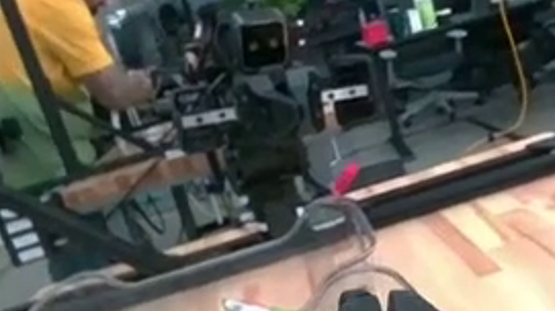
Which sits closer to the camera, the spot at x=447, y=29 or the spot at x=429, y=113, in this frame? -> spot at x=447, y=29
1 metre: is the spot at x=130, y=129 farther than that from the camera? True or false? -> True
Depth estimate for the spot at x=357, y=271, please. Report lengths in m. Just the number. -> 0.66
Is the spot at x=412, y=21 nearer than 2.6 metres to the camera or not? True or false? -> False
